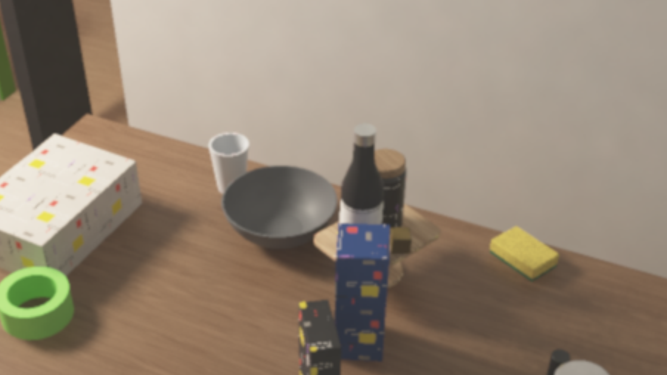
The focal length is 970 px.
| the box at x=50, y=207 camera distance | 1.5 m |
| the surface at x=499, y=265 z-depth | 1.6 m |
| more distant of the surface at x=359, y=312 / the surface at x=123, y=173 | The surface at x=123, y=173 |
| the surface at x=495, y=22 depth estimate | 1.6 m |
